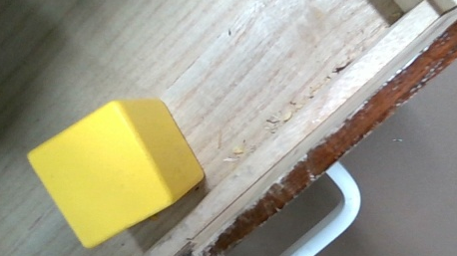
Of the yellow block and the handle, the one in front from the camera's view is the yellow block.
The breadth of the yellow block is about 6.7 centimeters.
